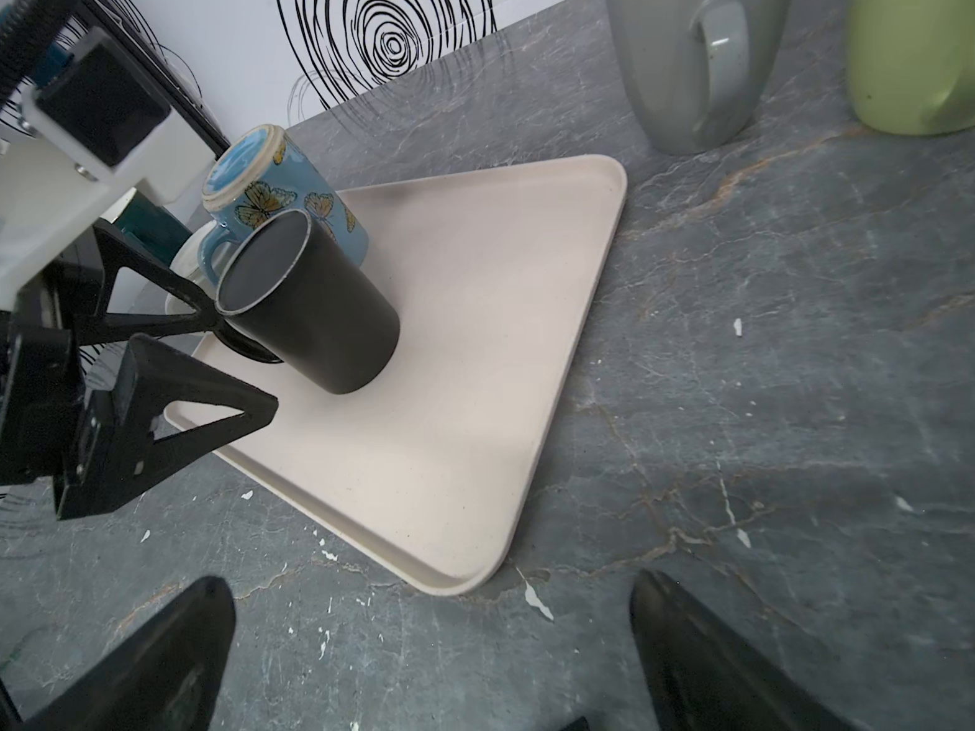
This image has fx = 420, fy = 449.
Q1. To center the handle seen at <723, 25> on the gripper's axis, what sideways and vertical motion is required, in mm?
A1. right by 125 mm, up by 125 mm

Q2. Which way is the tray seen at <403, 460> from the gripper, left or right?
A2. left

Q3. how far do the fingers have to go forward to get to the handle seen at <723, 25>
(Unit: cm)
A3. 15.0 cm

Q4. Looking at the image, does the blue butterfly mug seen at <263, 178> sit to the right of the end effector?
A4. no

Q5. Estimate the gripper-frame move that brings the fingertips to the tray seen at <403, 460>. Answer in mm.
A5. left by 13 mm, down by 77 mm, forward by 136 mm

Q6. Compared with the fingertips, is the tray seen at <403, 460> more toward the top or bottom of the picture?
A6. top

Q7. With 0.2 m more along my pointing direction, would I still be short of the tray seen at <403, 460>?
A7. no

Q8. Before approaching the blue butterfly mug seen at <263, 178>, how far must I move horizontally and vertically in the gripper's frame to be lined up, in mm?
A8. left by 116 mm, up by 60 mm

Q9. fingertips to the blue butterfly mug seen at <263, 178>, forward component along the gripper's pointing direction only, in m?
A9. 0.262 m

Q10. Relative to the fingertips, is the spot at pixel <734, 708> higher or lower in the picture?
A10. lower

